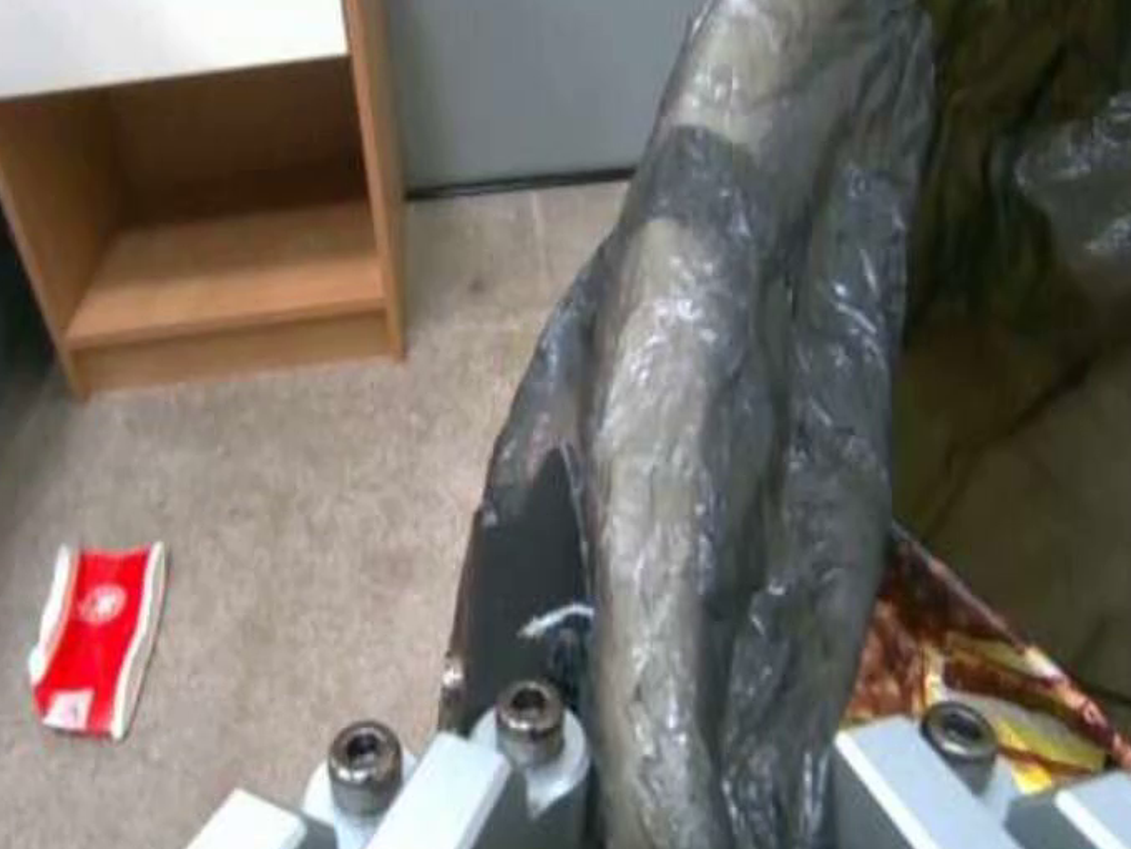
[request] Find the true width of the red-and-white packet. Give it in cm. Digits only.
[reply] 10.5
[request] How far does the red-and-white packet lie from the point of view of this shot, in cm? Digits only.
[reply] 74.1
